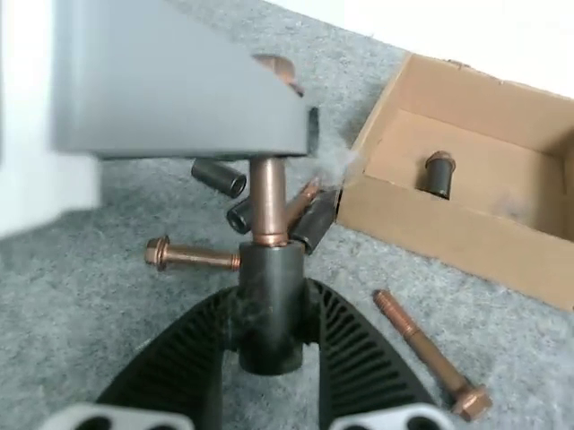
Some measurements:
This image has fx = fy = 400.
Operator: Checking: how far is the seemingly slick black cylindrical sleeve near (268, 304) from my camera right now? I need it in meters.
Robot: Approximately 0.102 meters.
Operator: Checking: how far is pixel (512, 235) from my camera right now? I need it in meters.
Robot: Approximately 0.215 meters.
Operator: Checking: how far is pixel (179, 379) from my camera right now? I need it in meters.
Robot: Approximately 0.083 meters.
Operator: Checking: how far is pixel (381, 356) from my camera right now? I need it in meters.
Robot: Approximately 0.092 meters.
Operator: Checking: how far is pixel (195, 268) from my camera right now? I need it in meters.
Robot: Approximately 0.232 meters.
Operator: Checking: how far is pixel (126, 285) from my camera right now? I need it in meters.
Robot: Approximately 0.223 meters.
